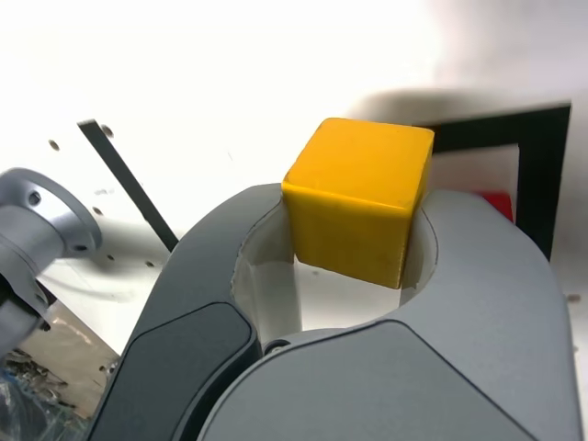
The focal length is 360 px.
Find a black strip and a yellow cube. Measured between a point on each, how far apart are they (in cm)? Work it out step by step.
Black strip: at (90, 129), depth: about 25.5 cm
Yellow cube: at (354, 186), depth: about 10.2 cm
Gap across the image: about 17.1 cm
Depth gap = 25.5 - 10.2 = 15.3 cm
Distance = sqrt(gap across the image^2 + depth gap^2) = sqrt(17.1^2 + 15.3^2) = 22.9 cm
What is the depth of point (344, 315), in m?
0.305
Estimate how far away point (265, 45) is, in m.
0.175
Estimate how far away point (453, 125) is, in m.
0.172
